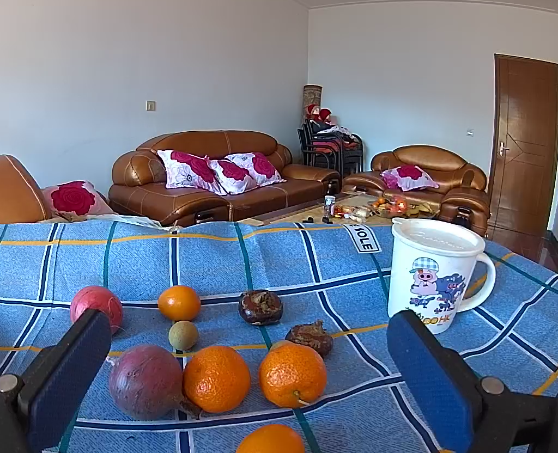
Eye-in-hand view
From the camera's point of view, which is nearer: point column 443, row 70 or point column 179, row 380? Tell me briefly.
That's point column 179, row 380.

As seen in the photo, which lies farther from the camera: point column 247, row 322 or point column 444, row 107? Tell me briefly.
Looks like point column 444, row 107.

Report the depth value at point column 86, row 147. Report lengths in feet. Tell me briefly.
Close to 7.3 feet.

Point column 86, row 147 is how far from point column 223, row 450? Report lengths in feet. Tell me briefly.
Close to 8.6 feet.

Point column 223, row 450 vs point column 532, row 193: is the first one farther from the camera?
no

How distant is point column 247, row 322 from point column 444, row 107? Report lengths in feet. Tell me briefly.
It comes to 13.4 feet.

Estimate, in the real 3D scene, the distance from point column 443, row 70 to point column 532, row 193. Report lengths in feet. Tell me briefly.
Around 6.0 feet.

